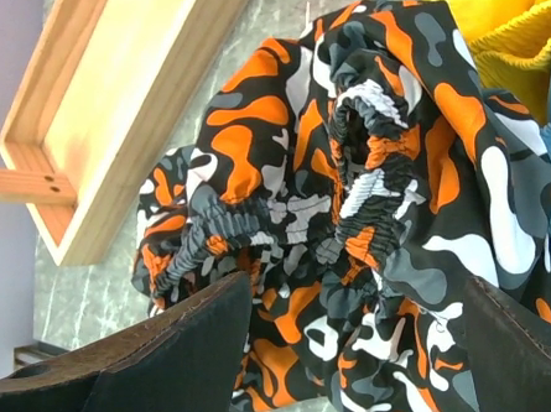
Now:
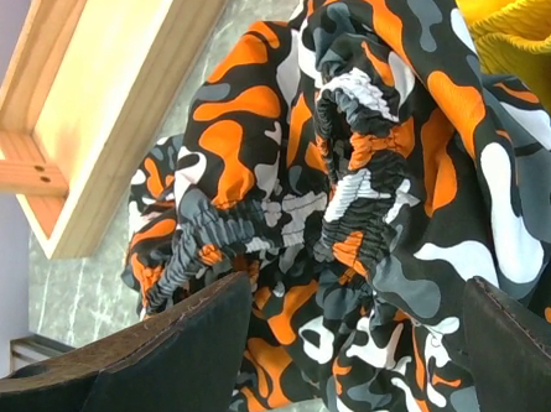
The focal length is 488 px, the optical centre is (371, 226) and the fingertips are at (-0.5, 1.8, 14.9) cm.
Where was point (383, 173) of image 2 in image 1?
[394, 173]
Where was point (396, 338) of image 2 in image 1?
[399, 331]
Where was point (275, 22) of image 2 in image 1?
[285, 40]
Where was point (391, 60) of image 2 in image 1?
[402, 73]
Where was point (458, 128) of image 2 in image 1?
[461, 133]
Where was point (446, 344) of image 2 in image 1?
[450, 329]
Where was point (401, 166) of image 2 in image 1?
[410, 167]
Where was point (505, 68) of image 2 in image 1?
[498, 83]
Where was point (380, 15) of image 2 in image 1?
[392, 33]
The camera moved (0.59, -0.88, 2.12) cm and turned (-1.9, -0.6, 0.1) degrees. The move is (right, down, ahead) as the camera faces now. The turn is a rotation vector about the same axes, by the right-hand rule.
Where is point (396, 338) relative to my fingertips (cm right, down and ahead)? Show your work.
Match in image 1: (399, 331)
Lens distortion: small
With the camera's turn undone = (399, 331) rotated by (1.9, 0.6, -0.1) degrees = (404, 314)
Shift in y = 314 − 338 = -24 px
Pixels from centre = 314 − 226 = 88 px
Depth = (focal length × move down − pixels from centre × move ahead) / shift = (488 × (-0.88) − 88 × 2.12) / (-24) = (-429.44 − 186.56) / (-24) = -616 / (-24) = 25.7 cm
Right of the camera = (x − centre x) × depth / focal length = (396 − 371) × 25.7 / 488 = 1.3 cm
Down from the camera = (y − centre y) × depth / focal length = (338 − 226) × 25.7 / 488 = 5.9 cm
From the fingertips = (right, down, depth) − fingertips = (1.3, 5.9, 25.7) − (-0.5, 1.8, 14.9) = (1.8, 4.1, 10.8) cm
If I closed now, would that point be between the fingertips? no
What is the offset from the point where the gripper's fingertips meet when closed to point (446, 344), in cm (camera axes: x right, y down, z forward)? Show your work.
Match in image 1: (450, 329)
Lens distortion: small
With the camera's turn undone = (450, 329) rotated by (1.9, 0.6, -0.1) degrees = (455, 312)
Shift in y = 312 − 344 = -32 px
Pixels from centre = 312 − 226 = 86 px
Depth = (focal length × move down − pixels from centre × move ahead) / shift = (488 × (-0.88) − 86 × 2.12) / (-32) = (-429.44 − 182.32) / (-32) = -611.76 / (-32) = 19.1 cm
Right of the camera = (x − centre x) × depth / focal length = (446 − 371) × 19.1 / 488 = 2.9 cm
Down from the camera = (y − centre y) × depth / focal length = (344 − 226) × 19.1 / 488 = 4.6 cm
From the fingertips = (right, down, depth) − fingertips = (2.9, 4.6, 19.1) − (-0.5, 1.8, 14.9) = (3.4, 2.8, 4.2) cm
If I closed now, would that point be between the fingertips? no
